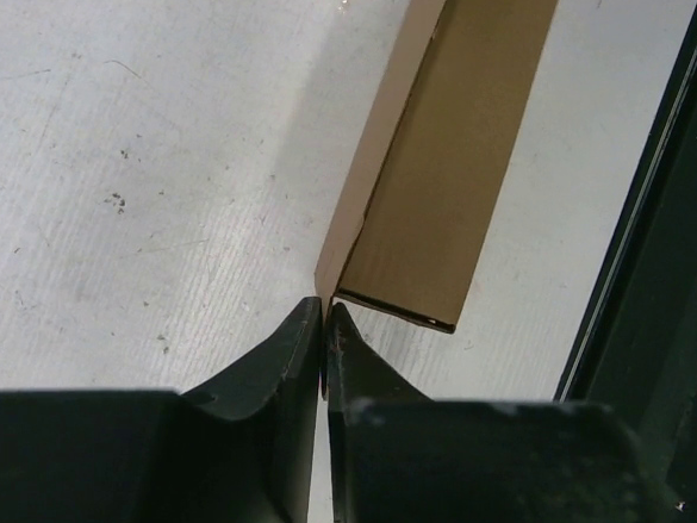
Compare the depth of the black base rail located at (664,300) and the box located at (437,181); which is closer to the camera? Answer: The box.
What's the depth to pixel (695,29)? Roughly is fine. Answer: Around 28 cm.
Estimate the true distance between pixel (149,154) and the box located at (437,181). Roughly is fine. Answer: Around 16 cm.
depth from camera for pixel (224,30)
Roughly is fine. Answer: Around 25 cm.
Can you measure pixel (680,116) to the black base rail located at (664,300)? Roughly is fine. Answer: Around 11 cm.
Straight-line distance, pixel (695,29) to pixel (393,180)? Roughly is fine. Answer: Around 24 cm.
